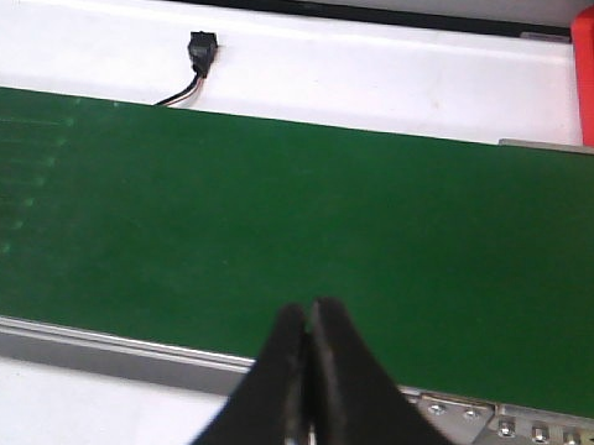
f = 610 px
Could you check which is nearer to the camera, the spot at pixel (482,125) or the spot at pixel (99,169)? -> the spot at pixel (99,169)
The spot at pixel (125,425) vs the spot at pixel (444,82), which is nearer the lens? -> the spot at pixel (125,425)
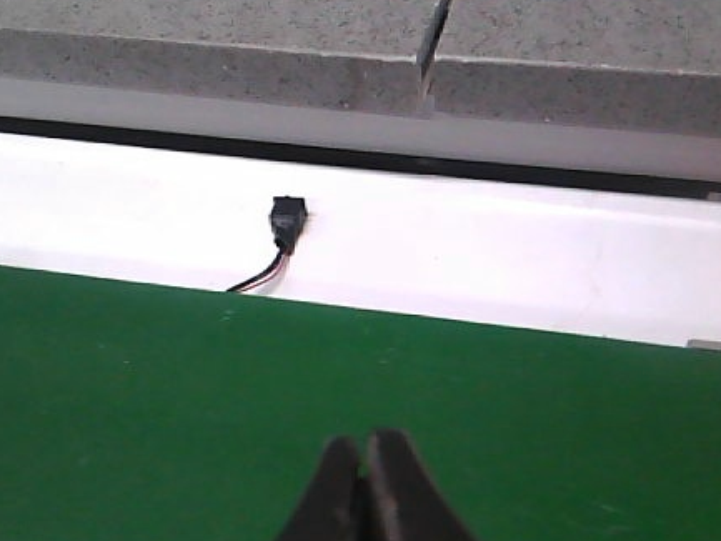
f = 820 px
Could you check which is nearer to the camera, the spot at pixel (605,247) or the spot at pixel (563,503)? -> the spot at pixel (563,503)
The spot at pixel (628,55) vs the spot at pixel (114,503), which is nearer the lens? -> the spot at pixel (114,503)
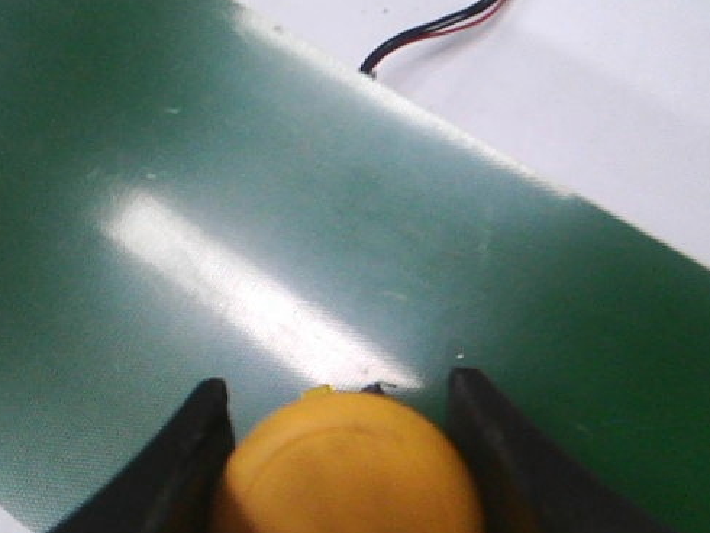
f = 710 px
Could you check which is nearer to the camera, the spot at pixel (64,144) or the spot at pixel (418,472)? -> the spot at pixel (418,472)
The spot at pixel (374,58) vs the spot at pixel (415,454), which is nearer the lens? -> the spot at pixel (415,454)
